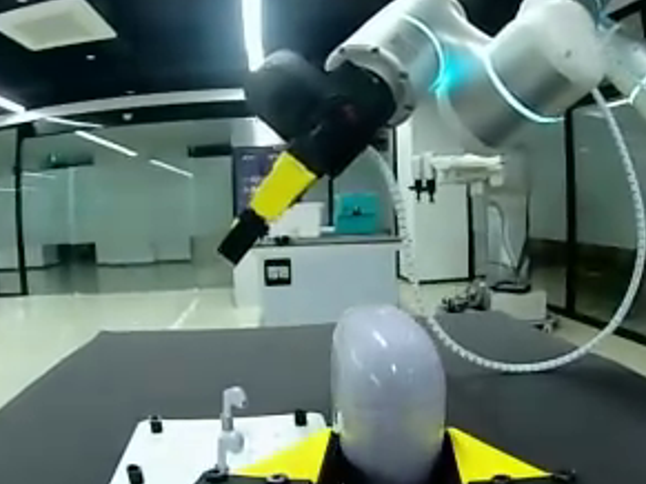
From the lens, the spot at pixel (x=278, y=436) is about 1.1 ft away.
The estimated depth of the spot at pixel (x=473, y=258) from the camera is 13.5 ft.
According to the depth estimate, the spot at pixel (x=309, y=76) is 1.2 ft from the camera.
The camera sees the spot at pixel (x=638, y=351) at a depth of 7.1 ft.
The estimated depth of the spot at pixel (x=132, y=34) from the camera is 11.3 ft.
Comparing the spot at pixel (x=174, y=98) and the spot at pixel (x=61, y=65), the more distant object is the spot at pixel (x=174, y=98).
